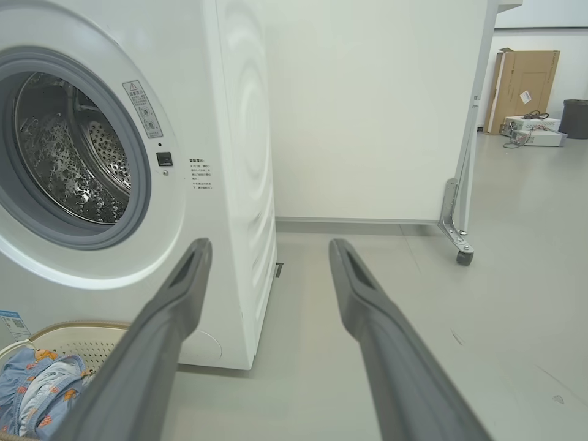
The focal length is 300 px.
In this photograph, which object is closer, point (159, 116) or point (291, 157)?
point (159, 116)

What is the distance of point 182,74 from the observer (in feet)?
1.19

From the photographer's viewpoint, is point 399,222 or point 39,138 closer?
point 39,138

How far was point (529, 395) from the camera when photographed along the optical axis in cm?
57.5

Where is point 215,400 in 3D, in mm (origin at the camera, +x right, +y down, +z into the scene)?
(-152, 350, 546)

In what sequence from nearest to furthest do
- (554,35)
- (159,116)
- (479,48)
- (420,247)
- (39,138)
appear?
(159,116) → (39,138) → (479,48) → (420,247) → (554,35)

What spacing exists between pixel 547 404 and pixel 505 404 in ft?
0.25

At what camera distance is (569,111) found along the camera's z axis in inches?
96.38

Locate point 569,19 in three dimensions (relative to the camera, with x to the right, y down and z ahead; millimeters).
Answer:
(2019, -1473, 2422)

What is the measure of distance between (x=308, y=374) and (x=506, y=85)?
2939mm

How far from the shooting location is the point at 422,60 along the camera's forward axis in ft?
2.93

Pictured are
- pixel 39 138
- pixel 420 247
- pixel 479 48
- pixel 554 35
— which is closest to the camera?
pixel 39 138

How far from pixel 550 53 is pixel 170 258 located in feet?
10.53

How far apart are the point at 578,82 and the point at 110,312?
11.499 ft

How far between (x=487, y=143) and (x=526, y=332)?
224.9cm

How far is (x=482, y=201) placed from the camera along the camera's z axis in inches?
57.31

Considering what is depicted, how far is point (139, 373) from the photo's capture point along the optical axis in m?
0.06

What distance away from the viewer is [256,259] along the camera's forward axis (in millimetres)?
625

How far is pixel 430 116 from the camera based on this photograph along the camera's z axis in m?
0.96

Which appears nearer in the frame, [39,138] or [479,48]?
[39,138]

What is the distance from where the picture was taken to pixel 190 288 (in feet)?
0.27

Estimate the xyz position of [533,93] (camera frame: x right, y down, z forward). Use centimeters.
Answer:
(188.6, -100.1, 261.8)

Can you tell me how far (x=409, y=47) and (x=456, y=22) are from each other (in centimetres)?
12.0
